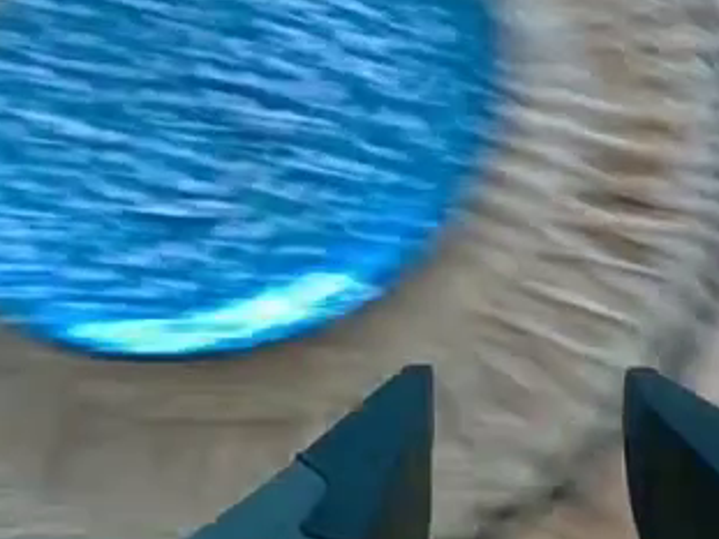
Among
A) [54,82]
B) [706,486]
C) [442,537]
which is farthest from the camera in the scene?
[54,82]

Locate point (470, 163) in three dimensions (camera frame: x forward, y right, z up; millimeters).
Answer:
(256, 39, 37)

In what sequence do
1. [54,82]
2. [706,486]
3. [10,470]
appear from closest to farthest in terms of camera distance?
1. [706,486]
2. [10,470]
3. [54,82]

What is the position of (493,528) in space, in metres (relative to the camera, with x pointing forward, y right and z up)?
(0.221, 0.041, -0.078)

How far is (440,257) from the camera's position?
0.257 m

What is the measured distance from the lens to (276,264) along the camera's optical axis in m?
0.253

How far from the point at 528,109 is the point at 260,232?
0.106 metres

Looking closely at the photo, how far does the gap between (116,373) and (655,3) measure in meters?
0.244

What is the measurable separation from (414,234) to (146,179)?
0.335 ft

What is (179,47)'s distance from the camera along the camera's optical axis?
0.306m

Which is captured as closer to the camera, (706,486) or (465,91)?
(706,486)

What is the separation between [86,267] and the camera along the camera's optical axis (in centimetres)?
26.7

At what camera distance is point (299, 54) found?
0.964ft

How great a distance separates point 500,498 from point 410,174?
0.111 m

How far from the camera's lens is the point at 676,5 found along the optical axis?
28.3 cm

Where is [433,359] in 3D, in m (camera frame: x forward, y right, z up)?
(0.247, 0.025, -0.030)

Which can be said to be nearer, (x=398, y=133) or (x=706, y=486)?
(x=706, y=486)

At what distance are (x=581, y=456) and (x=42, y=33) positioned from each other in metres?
0.262

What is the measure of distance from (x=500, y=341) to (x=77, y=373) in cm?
14.6

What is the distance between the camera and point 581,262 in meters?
0.248

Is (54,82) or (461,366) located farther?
(54,82)

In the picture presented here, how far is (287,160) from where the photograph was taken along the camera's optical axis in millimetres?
273

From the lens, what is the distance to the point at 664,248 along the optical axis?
0.800 feet
